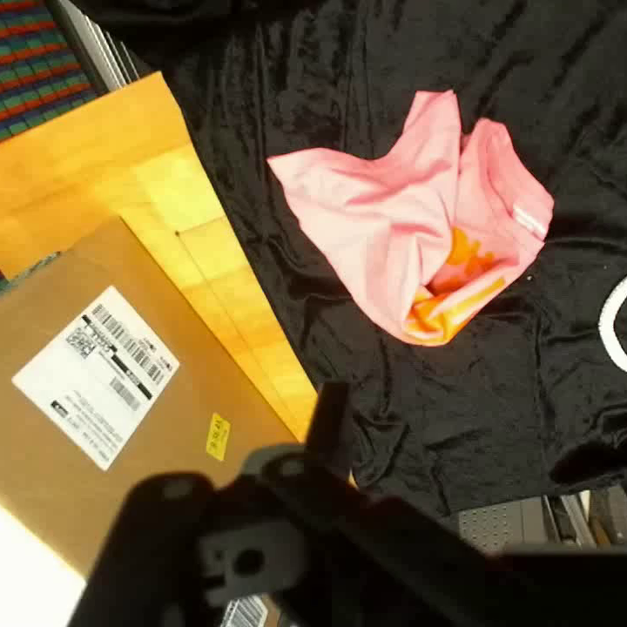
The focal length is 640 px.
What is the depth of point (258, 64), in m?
0.57
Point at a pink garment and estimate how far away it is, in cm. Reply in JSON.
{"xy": [422, 219], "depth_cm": 55.3}
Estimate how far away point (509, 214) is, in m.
0.54
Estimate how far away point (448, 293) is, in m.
0.57
